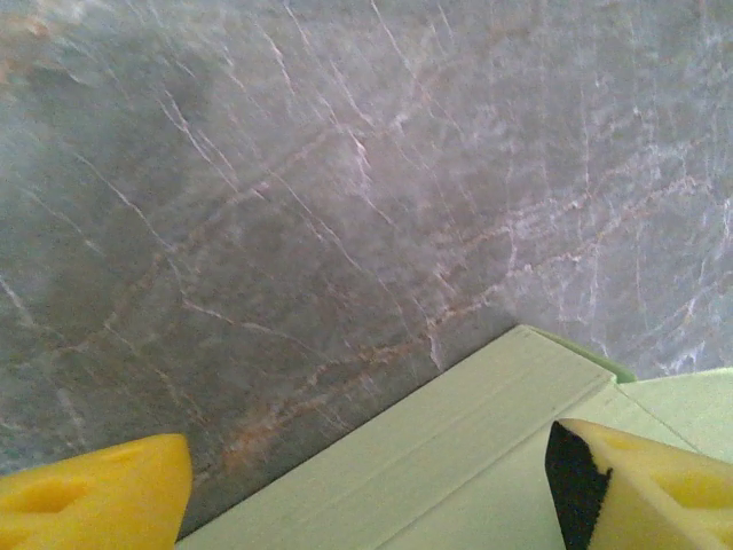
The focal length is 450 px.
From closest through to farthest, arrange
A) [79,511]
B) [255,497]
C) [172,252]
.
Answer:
[79,511], [172,252], [255,497]

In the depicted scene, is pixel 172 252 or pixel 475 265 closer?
pixel 172 252

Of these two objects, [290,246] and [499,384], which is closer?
[290,246]

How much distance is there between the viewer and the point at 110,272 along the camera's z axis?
0.095 m

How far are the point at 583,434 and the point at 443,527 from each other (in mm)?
42

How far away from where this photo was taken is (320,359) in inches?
4.90

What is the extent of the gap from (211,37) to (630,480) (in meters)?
0.106

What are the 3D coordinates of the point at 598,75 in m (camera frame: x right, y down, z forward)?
(0.071, -0.060, 0.133)

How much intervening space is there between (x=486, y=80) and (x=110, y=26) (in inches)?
3.42

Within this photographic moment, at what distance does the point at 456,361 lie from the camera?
5.81 inches

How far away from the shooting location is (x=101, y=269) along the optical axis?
94 millimetres

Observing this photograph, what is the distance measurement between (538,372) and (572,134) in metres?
0.073

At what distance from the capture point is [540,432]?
0.375 feet

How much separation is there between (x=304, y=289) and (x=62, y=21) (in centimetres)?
7.1

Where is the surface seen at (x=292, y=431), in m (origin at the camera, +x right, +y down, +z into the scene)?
(-0.020, 0.044, 0.129)

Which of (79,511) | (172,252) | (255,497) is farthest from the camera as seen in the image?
(255,497)

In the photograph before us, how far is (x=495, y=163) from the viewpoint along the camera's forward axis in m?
0.128

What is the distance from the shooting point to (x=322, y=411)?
13.1 centimetres

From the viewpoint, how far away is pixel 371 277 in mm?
123

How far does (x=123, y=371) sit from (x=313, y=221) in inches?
2.21

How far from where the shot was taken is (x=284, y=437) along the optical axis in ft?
0.420

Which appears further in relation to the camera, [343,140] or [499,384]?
[499,384]

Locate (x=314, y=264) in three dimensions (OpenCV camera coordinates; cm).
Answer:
(-1.2, -0.3, 11.4)
